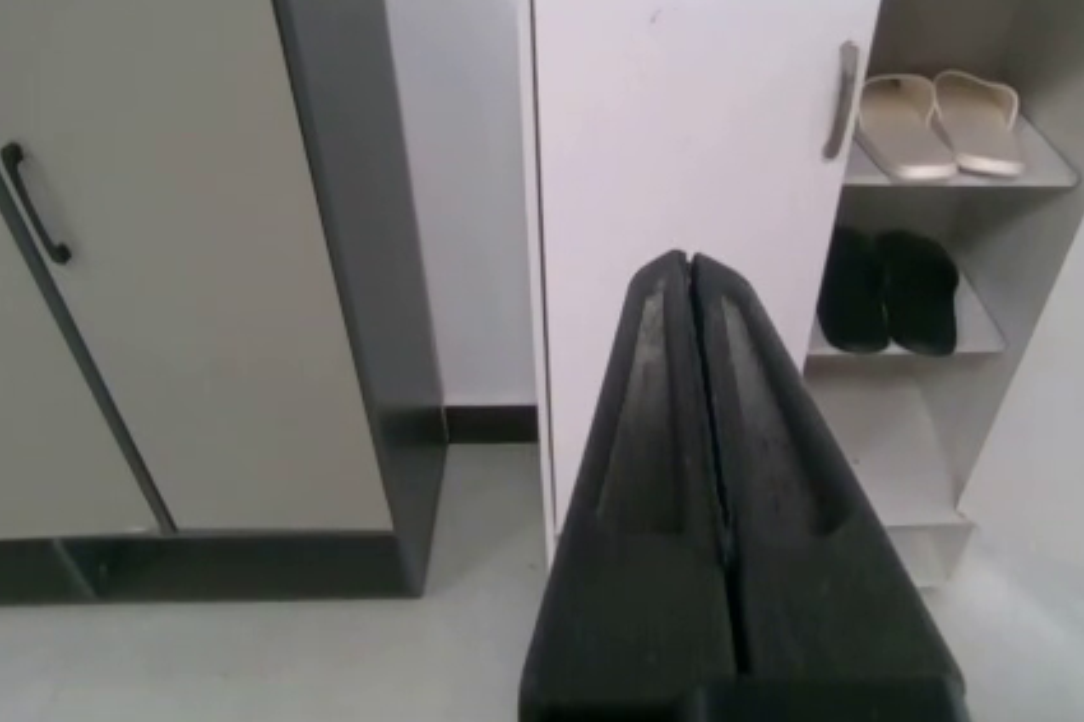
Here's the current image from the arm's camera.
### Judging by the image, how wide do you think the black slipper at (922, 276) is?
~7.1 cm

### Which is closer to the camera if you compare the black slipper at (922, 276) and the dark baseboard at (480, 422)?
the black slipper

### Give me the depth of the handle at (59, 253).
~67.7 cm

